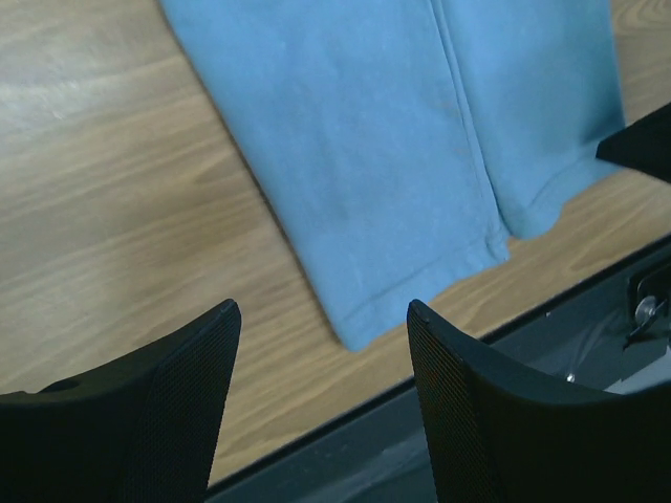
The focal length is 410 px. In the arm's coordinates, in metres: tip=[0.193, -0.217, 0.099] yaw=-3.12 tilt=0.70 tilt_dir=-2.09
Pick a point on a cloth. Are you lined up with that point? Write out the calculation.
Cloth: pixel (364, 138)
Going straight down, the gripper lands at: (263, 248)
Offset right in the picture ≈ 0.059 m
Offset up in the picture ≈ 0.058 m
Picture right, in the arm's axes = (cos(yaw), sin(yaw)) = (cos(-3.12), sin(-3.12)) = (-1.000, -0.022)
Picture up, in the arm's axes = (-sin(yaw), cos(yaw)) = (0.022, -1.000)
Move = offset right × picture right + offset up × picture up = 0.059 × (-1.000, -0.022) + 0.058 × (0.022, -1.000) = (-0.058, -0.059) m
New position = tip + move = (0.193, -0.217) + (-0.058, -0.059) = (0.135, -0.276) m
Distance to move = √((-0.058)² + (-0.059)²) = 0.083 m
Lined up (within 0.02 m)? 0.083 ≥ 0.02, so no
